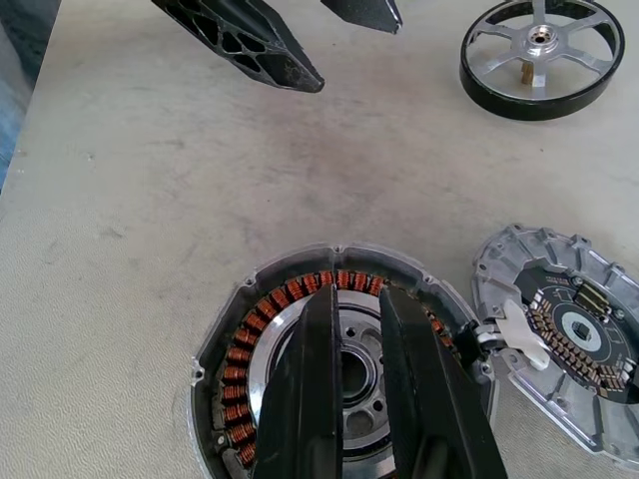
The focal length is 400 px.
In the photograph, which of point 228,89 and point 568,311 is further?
point 228,89

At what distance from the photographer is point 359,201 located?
0.197 metres

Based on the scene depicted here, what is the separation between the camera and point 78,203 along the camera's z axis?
0.646 feet

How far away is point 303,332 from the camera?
0.253ft

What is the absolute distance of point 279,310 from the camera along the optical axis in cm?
14.1

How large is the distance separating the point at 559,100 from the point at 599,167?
4.2 cm

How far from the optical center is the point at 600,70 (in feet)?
0.688

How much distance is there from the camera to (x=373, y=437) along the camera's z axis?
10.4 cm

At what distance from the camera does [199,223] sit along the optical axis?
7.46 inches

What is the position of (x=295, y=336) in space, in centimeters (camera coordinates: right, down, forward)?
(-0.4, 1.9, 7.8)

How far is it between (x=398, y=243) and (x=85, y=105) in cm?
20.8

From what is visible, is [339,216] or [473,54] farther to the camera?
[473,54]

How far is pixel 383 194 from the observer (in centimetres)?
19.9

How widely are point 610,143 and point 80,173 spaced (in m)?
0.293

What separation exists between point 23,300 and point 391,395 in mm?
166

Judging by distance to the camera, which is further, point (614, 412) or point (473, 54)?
point (473, 54)

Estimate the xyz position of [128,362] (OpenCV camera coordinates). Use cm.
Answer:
(-7.2, 4.7, 15.0)
